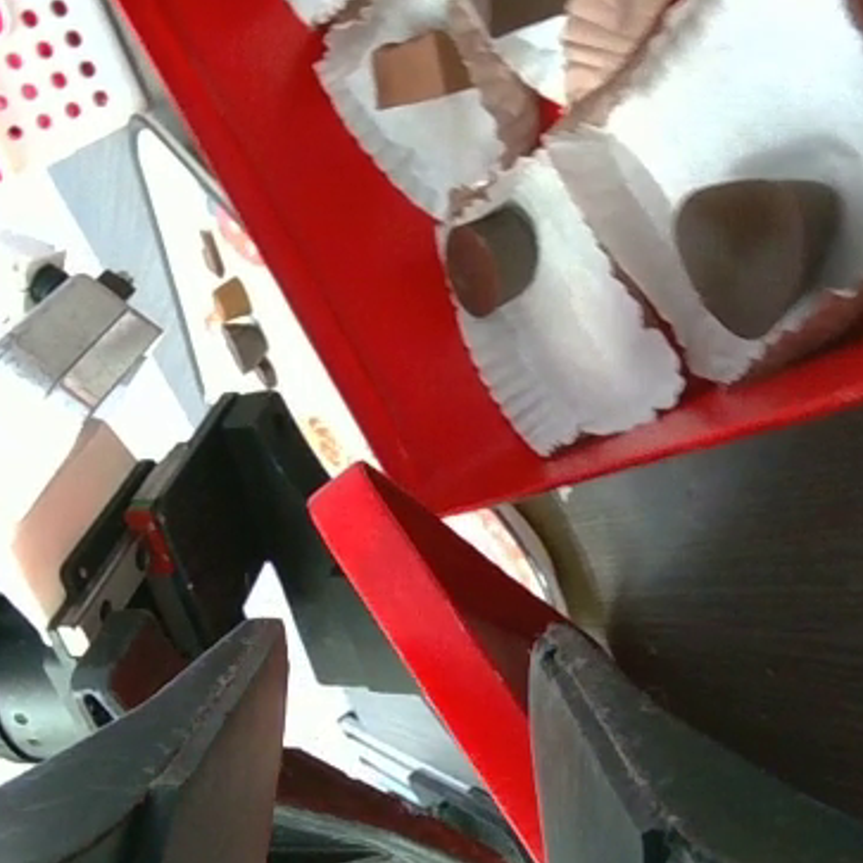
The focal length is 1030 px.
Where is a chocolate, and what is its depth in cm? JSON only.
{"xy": [752, 224], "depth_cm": 19.1}
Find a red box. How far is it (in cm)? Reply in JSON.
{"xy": [348, 243], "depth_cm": 30.1}
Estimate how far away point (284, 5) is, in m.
0.295
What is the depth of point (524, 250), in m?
0.263
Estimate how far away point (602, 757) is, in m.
0.090
